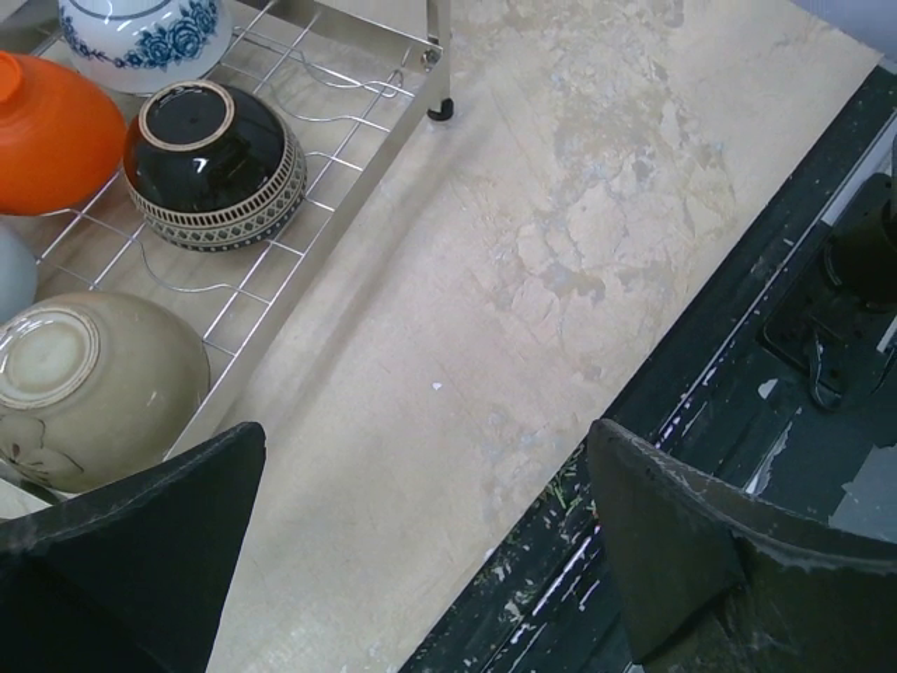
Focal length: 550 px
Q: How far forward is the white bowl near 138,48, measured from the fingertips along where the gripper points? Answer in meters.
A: About 0.313 m, forward only.
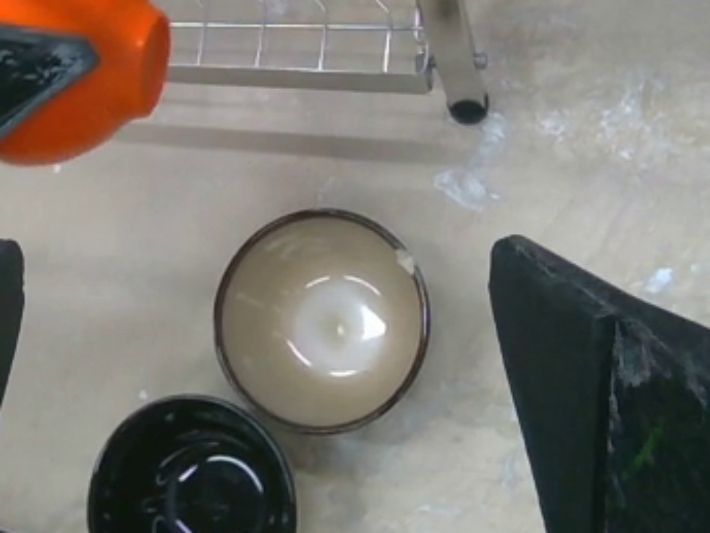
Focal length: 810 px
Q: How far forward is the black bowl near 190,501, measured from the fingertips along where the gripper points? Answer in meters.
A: About 0.054 m, forward only.
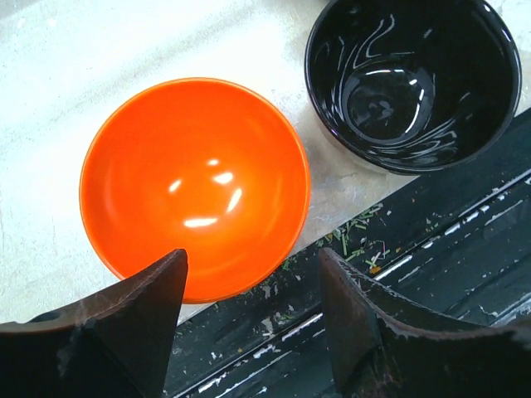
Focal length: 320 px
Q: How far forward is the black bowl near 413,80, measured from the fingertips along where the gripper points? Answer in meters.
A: About 0.116 m, forward only.
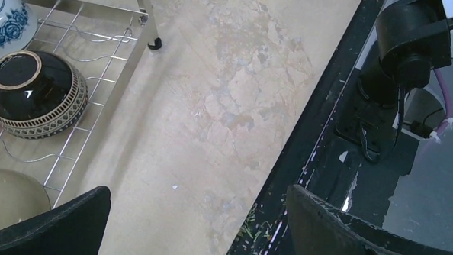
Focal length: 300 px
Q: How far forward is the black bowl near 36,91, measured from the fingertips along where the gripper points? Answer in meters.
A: About 0.174 m, forward only.
